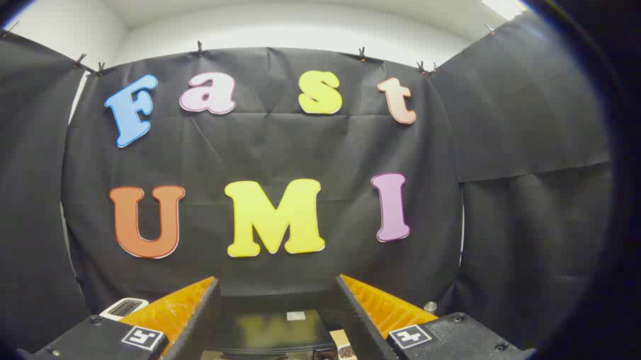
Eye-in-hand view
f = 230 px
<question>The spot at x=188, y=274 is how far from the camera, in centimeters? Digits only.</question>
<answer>62.7</answer>
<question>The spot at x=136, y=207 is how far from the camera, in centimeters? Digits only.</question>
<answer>61.0</answer>
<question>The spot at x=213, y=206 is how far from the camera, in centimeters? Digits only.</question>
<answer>71.2</answer>
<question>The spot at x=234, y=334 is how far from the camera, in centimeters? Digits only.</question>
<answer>40.5</answer>
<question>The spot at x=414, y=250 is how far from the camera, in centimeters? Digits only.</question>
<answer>88.9</answer>
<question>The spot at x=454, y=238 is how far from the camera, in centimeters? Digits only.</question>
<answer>96.2</answer>
